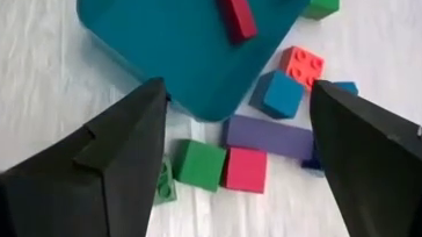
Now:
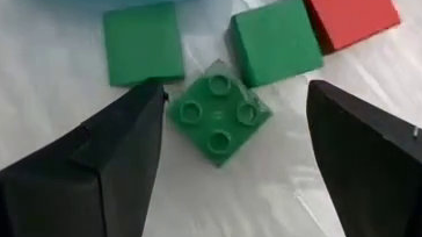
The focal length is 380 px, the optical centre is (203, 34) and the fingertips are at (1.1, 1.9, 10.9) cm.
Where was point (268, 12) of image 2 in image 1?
[207, 149]
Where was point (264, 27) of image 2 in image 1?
[201, 156]
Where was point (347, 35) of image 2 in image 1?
[235, 183]
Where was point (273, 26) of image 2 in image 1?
[205, 157]
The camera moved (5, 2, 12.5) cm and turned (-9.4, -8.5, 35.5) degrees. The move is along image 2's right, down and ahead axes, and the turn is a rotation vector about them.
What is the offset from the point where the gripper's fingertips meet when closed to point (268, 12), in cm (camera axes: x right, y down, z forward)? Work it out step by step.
Match in image 1: (207, 149)
Lens distortion: small
With the camera's turn undone = (207, 149) rotated by (9.4, 8.5, -35.5) degrees = (307, 49)
Disparity in x = 307 - 268 = 39 px
Pixels from centre = 307 - 203 = 104 px
Depth = (focal length * move right - pixels from centre * move ahead) / disparity = (380 * 5 - 104 * 12.5) / 39 = (1900 - 1300) / 39 = 600 / 39 = 15.4 cm
Right of the camera = (x - centre x) * depth / focal length = (268 - 203) * 15.4 / 380 = 2.6 cm
Down from the camera = (y - centre y) * depth / focal length = (12 - 34) * 15.4 / 380 = -0.9 cm
Offset = (right, down, depth) - fingertips = (2.6, -0.9, 15.4) - (1.1, 1.9, 10.9) = (1.5, -2.8, 4.5) cm
Between the fingers? no
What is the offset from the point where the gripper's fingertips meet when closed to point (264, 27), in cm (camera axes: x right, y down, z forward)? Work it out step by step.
Match in image 1: (201, 156)
Lens distortion: small
With the camera's turn undone = (201, 156) rotated by (9.4, 8.5, -35.5) degrees = (306, 58)
Disparity in x = 306 - 264 = 42 px
Pixels from centre = 306 - 203 = 103 px
Depth = (focal length * move right - pixels from centre * move ahead) / disparity = (380 * 5 - 103 * 12.5) / 42 = (1900 - 1287.5) / 42 = 612.5 / 42 = 14.6 cm
Right of the camera = (x - centre x) * depth / focal length = (264 - 203) * 14.6 / 380 = 2.3 cm
Down from the camera = (y - centre y) * depth / focal length = (27 - 34) * 14.6 / 380 = -0.3 cm
Offset = (right, down, depth) - fingertips = (2.3, -0.3, 14.6) - (1.1, 1.9, 10.9) = (1.2, -2.2, 3.7) cm
Between the fingers? no
